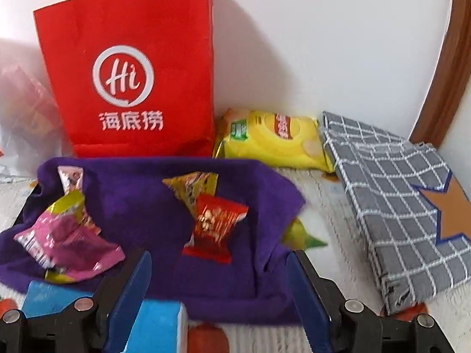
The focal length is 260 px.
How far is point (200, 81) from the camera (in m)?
0.292
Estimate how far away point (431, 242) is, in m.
0.261
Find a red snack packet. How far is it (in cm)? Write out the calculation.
Pixel: (217, 216)
Opposite edges: (207, 258), (223, 198)
Size in pixels = √((223 - 207)² + (258 - 198)²) = 62 px
Actual size ≈ 6.9 cm
Distance = focal length × actual size / size in pixels = 260 × 6.9 / 62 = 28.9 cm
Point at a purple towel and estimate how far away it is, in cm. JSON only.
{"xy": [134, 209], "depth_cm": 33.2}
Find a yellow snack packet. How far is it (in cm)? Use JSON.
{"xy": [188, 186], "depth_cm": 30.2}
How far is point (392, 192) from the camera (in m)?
0.334
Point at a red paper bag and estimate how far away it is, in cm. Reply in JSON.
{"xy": [129, 53], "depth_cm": 26.8}
